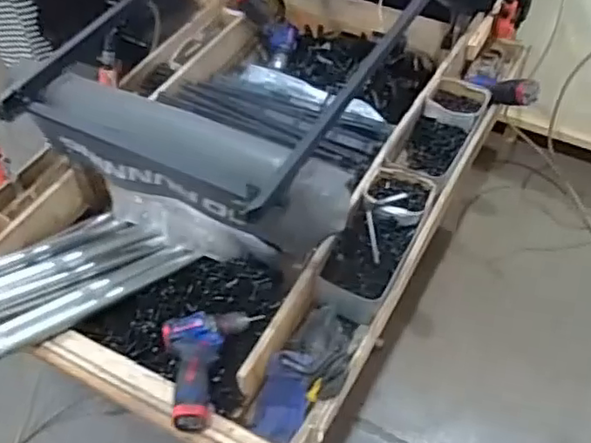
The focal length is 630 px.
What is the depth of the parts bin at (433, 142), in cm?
130.3
